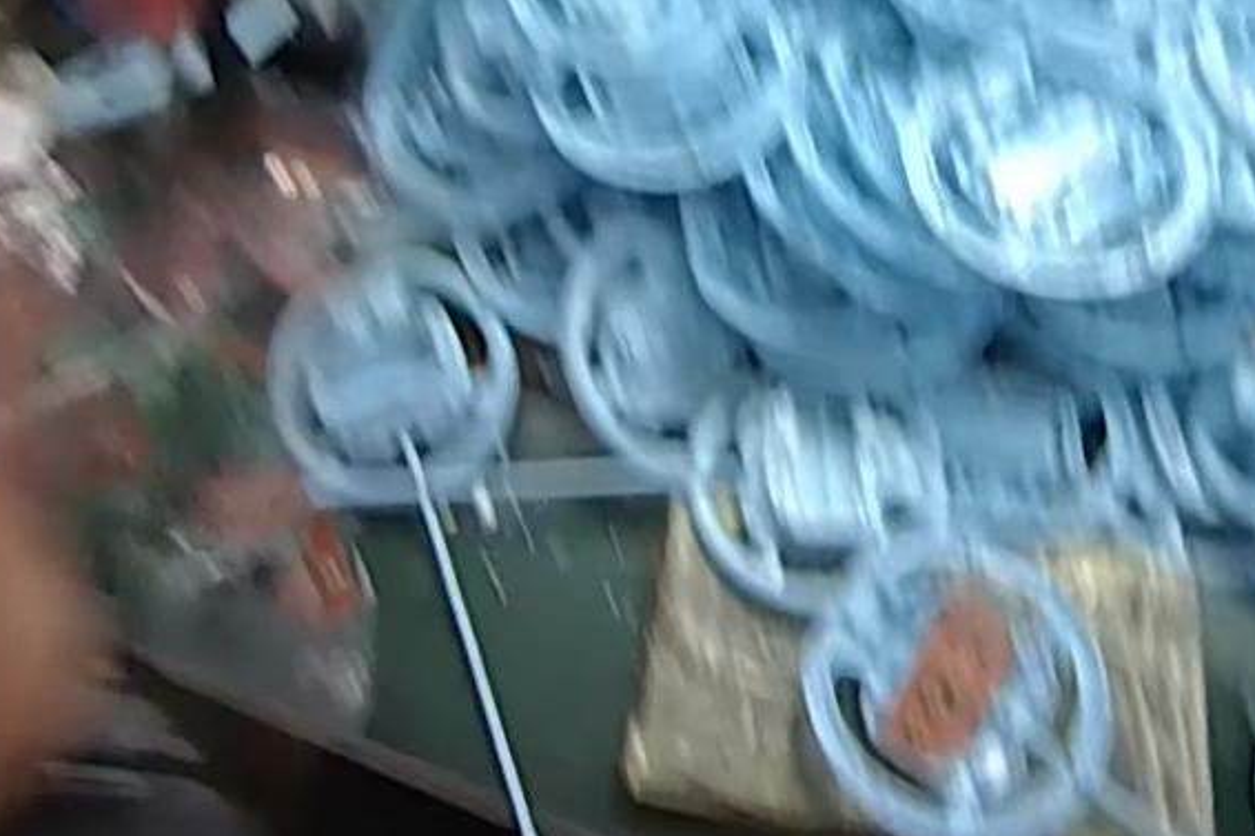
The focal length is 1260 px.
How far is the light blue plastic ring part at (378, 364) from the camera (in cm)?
52.8
